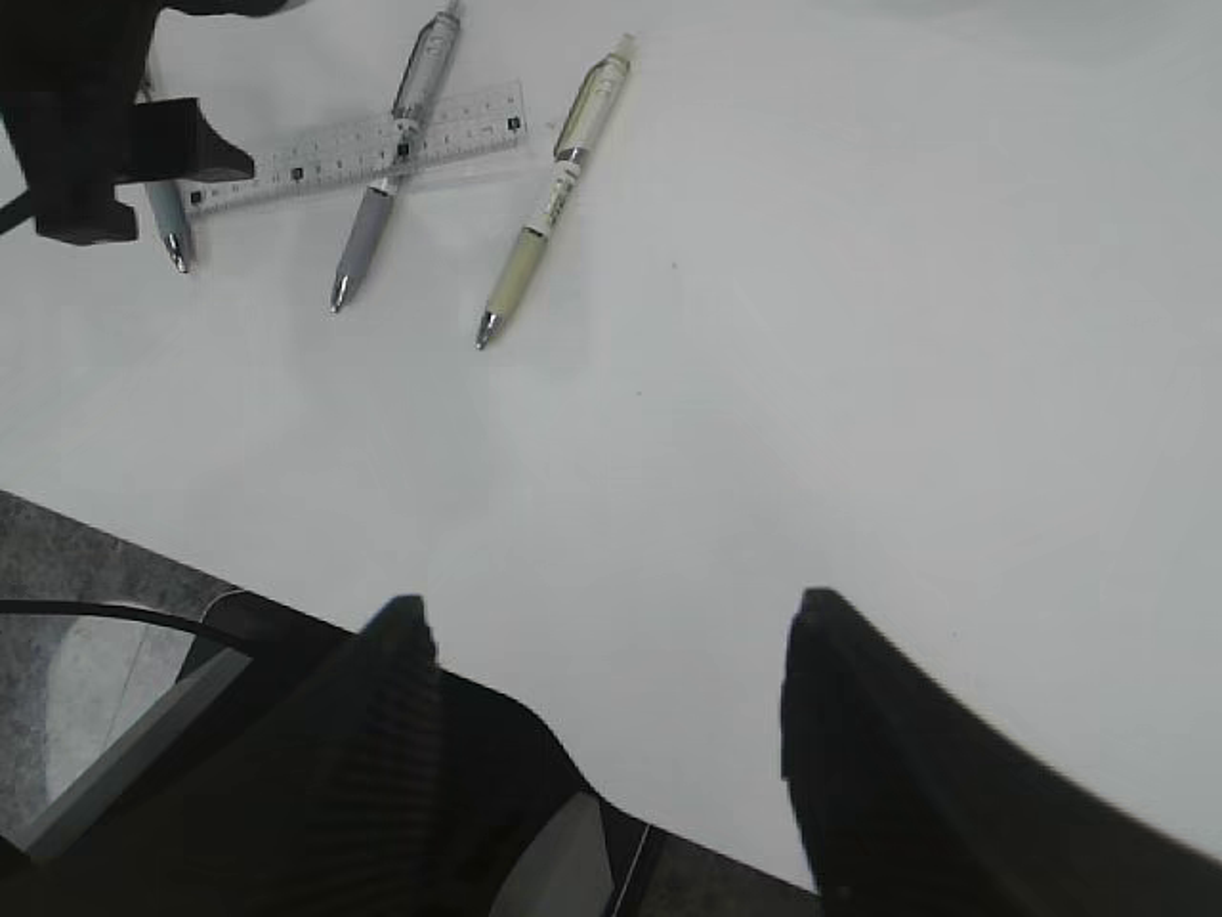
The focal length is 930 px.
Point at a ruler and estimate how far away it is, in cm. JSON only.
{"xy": [482, 123], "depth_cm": 40.9}
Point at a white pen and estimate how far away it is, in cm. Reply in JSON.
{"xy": [604, 81], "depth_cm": 39.7}
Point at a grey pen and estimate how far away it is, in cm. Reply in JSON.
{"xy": [440, 37], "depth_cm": 40.8}
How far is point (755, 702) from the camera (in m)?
0.374
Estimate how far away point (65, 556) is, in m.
1.251
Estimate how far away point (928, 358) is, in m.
0.381
